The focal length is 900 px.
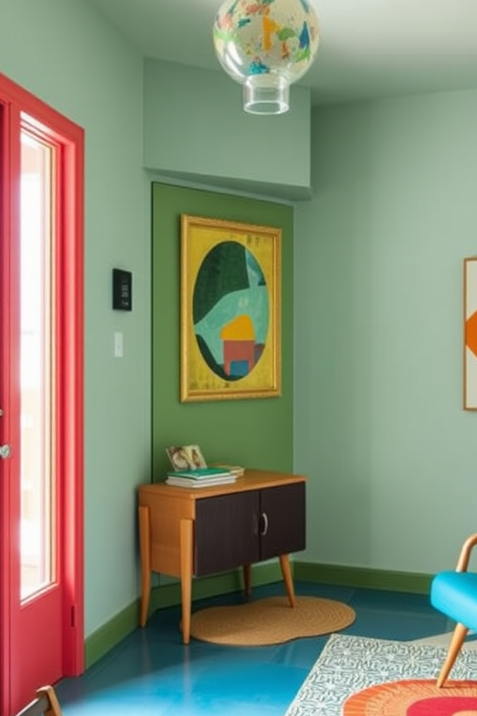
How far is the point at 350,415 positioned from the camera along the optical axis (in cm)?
489

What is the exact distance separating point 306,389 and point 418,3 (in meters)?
2.07

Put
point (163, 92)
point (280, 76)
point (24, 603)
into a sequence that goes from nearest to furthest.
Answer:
point (280, 76) → point (24, 603) → point (163, 92)

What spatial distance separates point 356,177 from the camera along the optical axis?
4.90 meters

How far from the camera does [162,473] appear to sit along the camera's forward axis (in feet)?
14.1

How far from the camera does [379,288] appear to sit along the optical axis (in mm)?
4849

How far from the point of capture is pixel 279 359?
486 cm

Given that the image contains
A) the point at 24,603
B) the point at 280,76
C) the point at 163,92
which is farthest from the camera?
the point at 163,92

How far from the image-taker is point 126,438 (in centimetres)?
395

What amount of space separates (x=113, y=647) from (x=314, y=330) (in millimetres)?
2080

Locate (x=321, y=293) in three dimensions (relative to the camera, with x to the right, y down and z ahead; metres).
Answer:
(0.46, -0.35, 4.96)

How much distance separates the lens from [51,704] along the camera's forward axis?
2205 mm

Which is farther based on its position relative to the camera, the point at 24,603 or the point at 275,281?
the point at 275,281

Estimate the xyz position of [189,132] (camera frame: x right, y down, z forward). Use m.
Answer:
(-0.23, -1.04, 4.30)

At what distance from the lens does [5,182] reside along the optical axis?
2.94m

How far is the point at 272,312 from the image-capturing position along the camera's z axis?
4.82 meters

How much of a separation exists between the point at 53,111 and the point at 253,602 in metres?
2.50

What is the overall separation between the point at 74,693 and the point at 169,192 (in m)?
2.35

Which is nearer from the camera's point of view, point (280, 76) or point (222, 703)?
point (280, 76)

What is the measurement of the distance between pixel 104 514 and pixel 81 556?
0.96 feet

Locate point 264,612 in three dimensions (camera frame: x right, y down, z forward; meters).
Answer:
(0.12, 1.23, 4.25)

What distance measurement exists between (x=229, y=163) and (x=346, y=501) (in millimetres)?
1883

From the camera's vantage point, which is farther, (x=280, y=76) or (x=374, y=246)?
(x=374, y=246)
